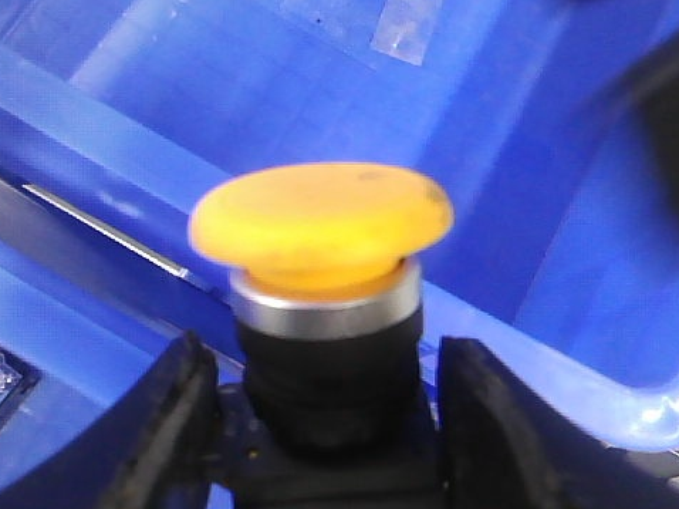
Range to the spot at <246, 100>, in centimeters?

36.4 centimeters.

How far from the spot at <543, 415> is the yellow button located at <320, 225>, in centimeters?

3.4 centimeters.

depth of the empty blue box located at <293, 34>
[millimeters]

378 millimeters.

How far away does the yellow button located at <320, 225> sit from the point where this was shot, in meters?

0.085 meters.

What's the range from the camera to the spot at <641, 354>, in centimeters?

20.9 centimeters.

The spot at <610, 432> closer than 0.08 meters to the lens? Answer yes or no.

No.

